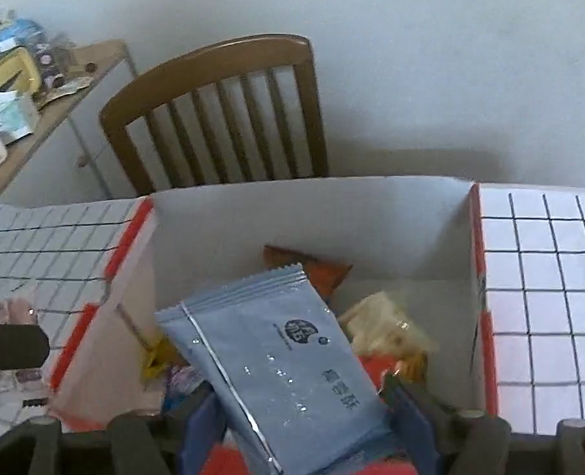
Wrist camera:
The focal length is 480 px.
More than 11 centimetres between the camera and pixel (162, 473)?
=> no
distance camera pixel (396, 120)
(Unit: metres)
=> I'd say 1.176 metres.
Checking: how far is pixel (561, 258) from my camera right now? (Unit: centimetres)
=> Looks like 40.1 centimetres.
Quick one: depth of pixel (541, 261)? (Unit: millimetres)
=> The depth is 404 millimetres.
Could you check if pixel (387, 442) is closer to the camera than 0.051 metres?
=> no
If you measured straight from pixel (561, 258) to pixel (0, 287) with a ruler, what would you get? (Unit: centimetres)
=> I get 65.4 centimetres.
